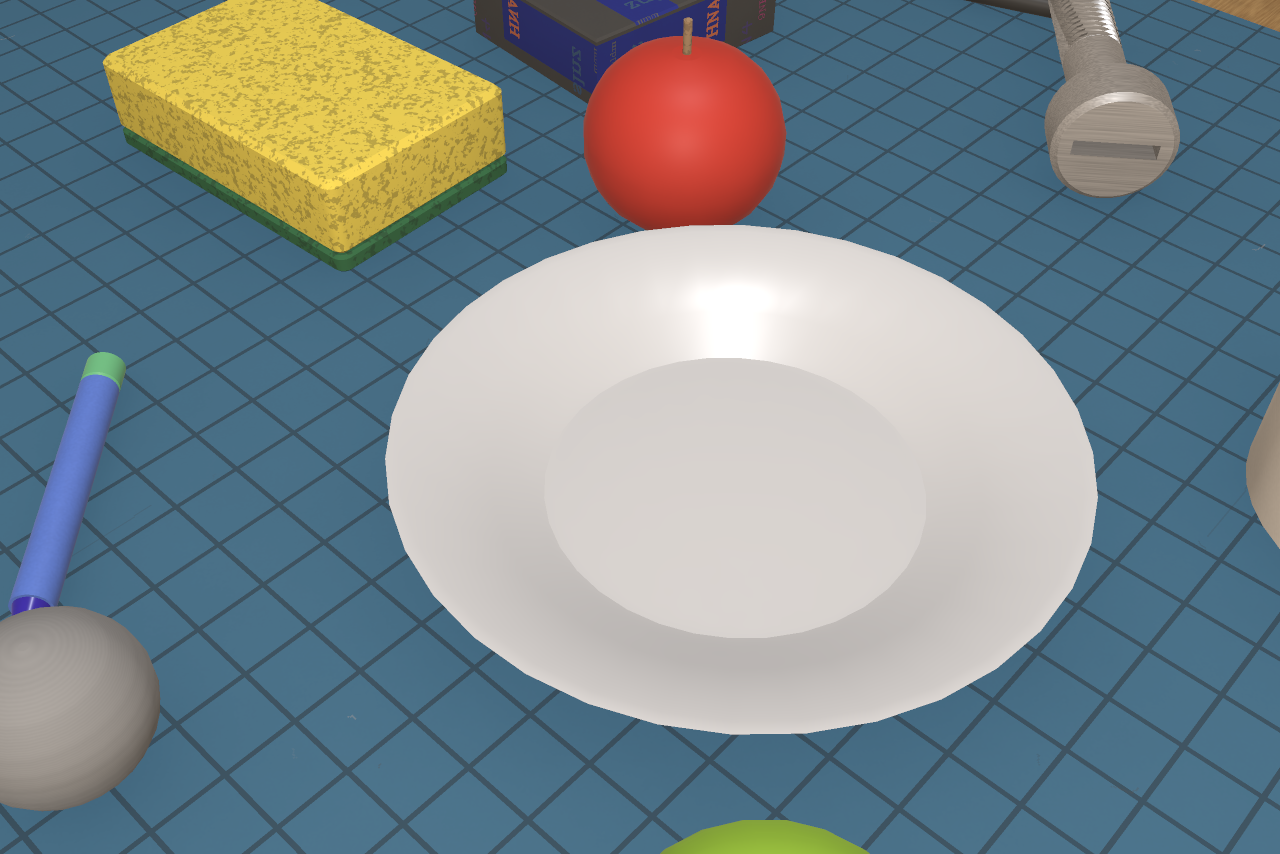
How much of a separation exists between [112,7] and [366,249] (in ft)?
0.637

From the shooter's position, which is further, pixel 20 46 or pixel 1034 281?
pixel 20 46

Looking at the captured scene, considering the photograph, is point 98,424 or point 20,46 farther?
point 20,46

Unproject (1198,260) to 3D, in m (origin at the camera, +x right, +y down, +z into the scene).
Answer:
(0.167, -0.050, 0.411)

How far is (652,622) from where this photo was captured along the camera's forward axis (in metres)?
0.308

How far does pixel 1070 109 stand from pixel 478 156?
0.181 m

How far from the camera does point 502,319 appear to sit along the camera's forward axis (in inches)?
14.19

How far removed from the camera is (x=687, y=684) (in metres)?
0.284

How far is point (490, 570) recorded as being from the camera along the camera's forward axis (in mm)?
305

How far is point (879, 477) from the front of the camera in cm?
34.1

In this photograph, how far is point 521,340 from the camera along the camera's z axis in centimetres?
36.0

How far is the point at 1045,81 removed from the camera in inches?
19.04

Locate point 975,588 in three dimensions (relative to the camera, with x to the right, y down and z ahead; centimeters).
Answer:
(7.4, 3.6, 30.5)

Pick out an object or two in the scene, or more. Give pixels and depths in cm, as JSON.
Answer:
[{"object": "sponge", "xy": [310, 122], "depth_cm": 40.4}, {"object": "bolt", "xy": [1105, 108], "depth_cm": 40.9}]

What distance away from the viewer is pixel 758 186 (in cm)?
39.4

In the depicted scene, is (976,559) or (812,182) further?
(812,182)

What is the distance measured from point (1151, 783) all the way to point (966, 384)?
110mm

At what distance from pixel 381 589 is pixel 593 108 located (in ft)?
0.512
